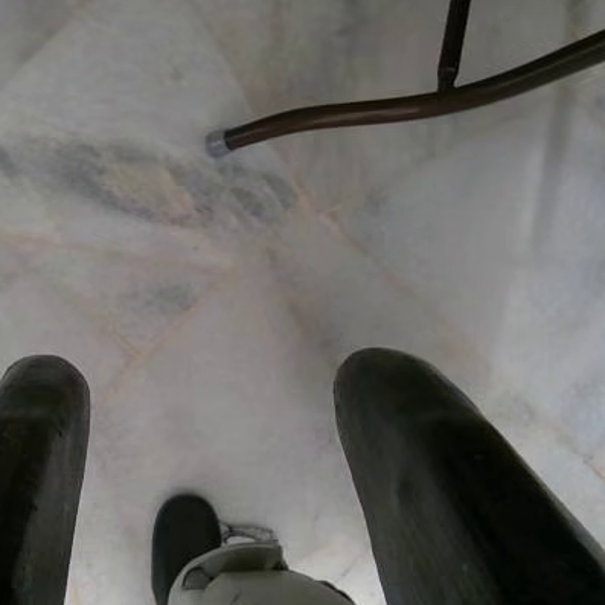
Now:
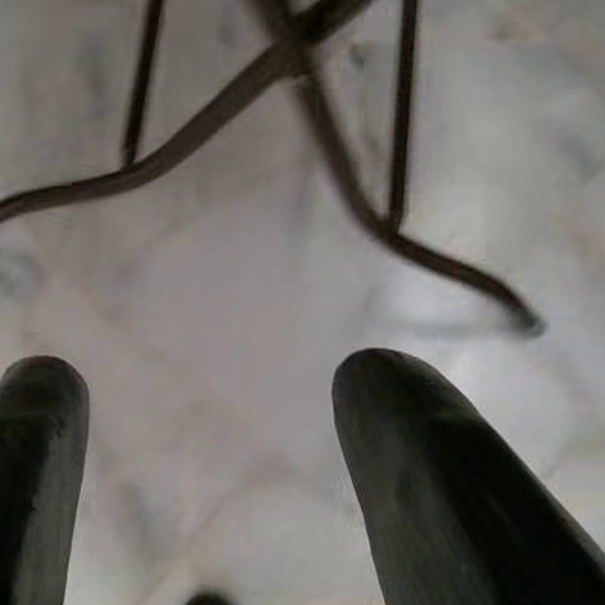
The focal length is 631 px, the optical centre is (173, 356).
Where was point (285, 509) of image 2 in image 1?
[526, 452]
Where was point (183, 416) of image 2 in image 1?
[430, 353]
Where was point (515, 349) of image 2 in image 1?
out of view
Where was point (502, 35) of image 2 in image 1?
out of view
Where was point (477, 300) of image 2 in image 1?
out of view
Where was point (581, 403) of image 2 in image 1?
out of view
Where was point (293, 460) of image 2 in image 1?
[536, 405]
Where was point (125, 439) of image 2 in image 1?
hidden
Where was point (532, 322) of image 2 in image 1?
out of view
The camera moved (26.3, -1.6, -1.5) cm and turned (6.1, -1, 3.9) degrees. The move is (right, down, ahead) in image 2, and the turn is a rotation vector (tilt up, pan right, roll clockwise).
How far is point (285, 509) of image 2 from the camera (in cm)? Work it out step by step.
Same point in image 1: (526, 452)
Lens distortion: small
Without the rotation = (526, 452) rotated by (-6.1, 1, -3.9) degrees = (556, 498)
Parallax in x = 556 - 285 = 271 px
Pixels from centre = 556 - 173 = 383 px
Depth = (focal length * move right - pixels from centre * move ahead) / parallax = (631 * 26.3 - 383 * (-1.5)) / 271 = (16595.3 - (-574.5)) / 271 = 17169.8 / 271 = 63.4 cm
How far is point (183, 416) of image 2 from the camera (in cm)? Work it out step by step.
Same point in image 1: (430, 353)
Lens distortion: small
Without the rotation = (430, 353) rotated by (-6.1, 1, -3.9) degrees = (445, 402)
Parallax in x = 445 - 183 = 262 px
Pixels from centre = 445 - 173 = 272 px
Depth = (focal length * move right - pixels from centre * move ahead) / parallax = (631 * 26.3 - 272 * (-1.5)) / 262 = (16595.3 - (-408)) / 262 = 17003.3 / 262 = 64.9 cm
